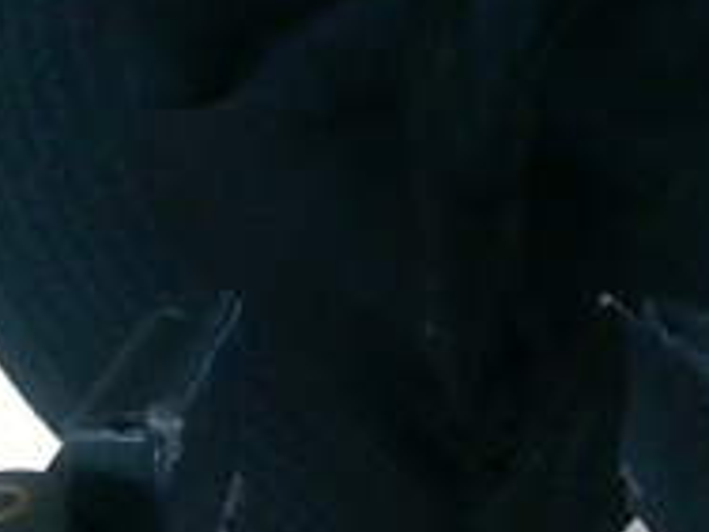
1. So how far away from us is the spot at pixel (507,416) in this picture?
193 millimeters
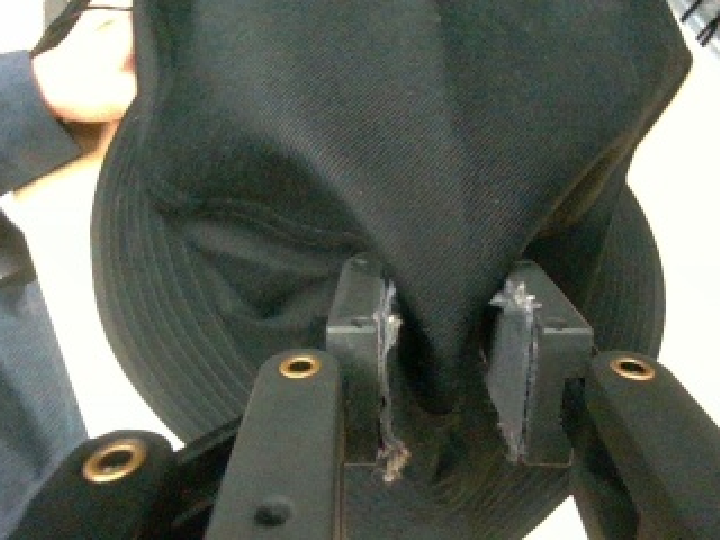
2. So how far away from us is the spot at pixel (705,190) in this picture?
395 millimeters
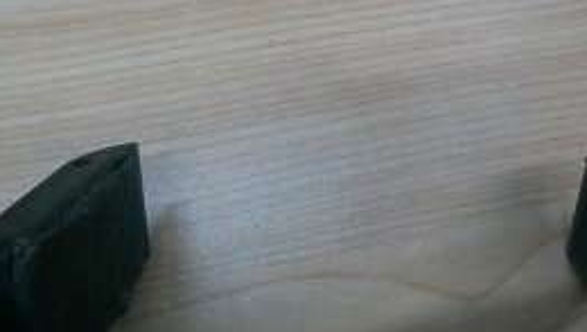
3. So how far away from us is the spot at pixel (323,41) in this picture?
122 millimeters
